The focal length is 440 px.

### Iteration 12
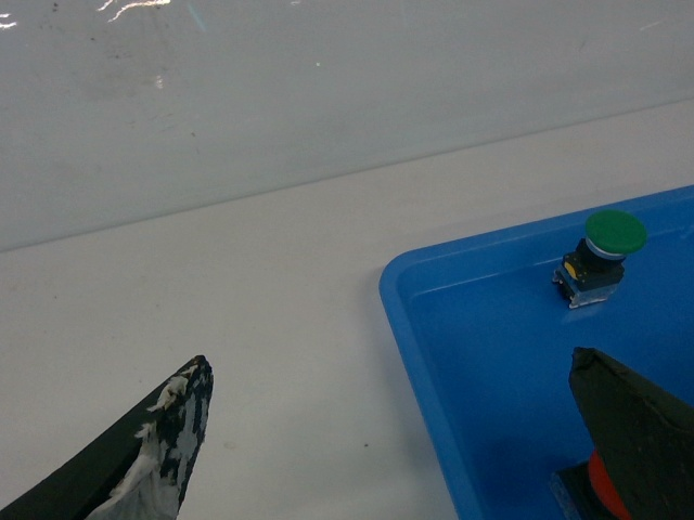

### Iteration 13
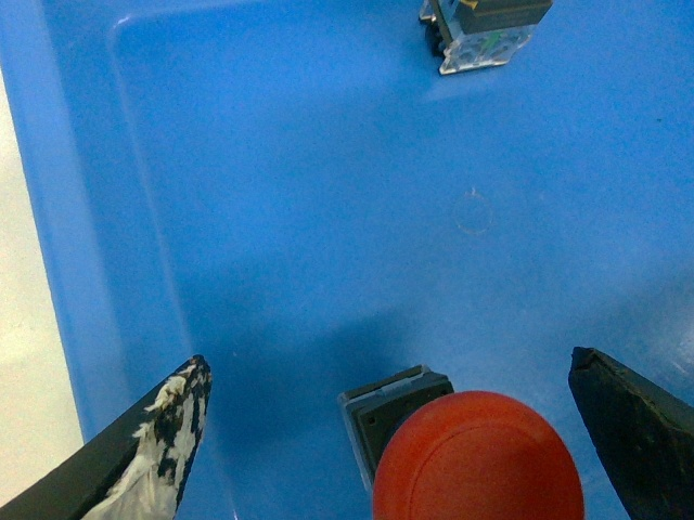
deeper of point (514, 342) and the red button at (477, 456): Point (514, 342)
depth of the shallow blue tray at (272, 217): 15.2 cm
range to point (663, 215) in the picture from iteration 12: 38.0 cm
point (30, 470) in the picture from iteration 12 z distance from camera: 29.5 cm
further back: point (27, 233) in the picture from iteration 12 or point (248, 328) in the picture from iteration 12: Point (27, 233) in the picture from iteration 12
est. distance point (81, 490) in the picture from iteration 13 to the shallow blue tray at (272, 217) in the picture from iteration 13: 10.4 cm
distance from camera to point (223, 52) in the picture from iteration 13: 16.4 cm
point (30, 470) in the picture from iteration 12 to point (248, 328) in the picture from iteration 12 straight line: 16.9 cm
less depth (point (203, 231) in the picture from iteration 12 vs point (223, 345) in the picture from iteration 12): Point (223, 345) in the picture from iteration 12
